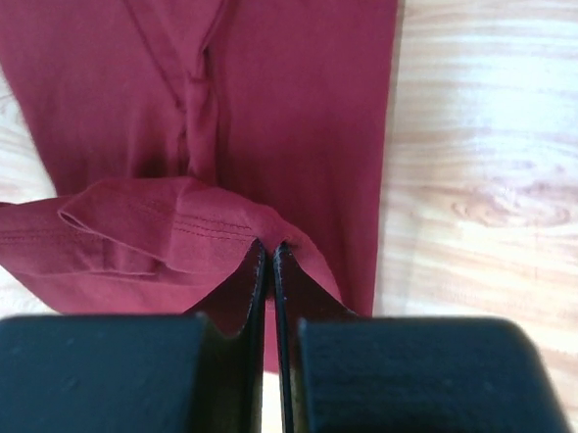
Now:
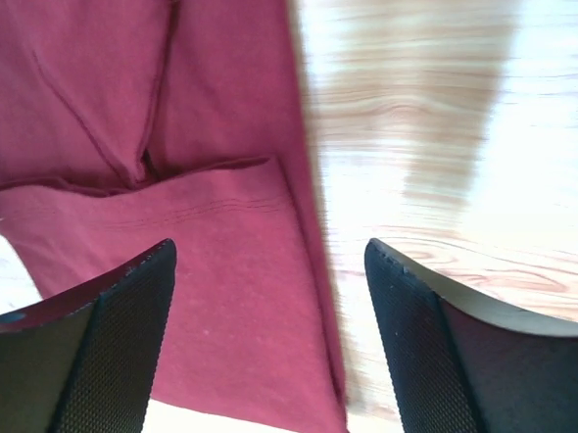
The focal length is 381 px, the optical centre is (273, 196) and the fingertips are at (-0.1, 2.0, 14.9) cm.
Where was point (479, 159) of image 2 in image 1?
out of view
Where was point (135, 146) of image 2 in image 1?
[201, 35]
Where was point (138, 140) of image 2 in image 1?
[206, 28]
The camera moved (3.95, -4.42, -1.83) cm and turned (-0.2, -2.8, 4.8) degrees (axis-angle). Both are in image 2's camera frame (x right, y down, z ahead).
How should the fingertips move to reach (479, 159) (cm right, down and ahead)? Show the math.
Same point in image 1: out of view, so can't triangulate
Estimated depth ≈ 14.9 cm
Right of the camera = (x - centre x) × depth / focal length = (479 - 273) × 14.9 / 381 = 8.1 cm
Down from the camera = (y - centre y) × depth / focal length = (159 - 196) × 14.9 / 381 = -1.4 cm
Offset = (right, down, depth) - fingertips = (8.1, -1.4, 14.9) - (-0.1, 2.0, 14.9) = (8.2, -3.4, 0.0) cm
Between the fingers? no
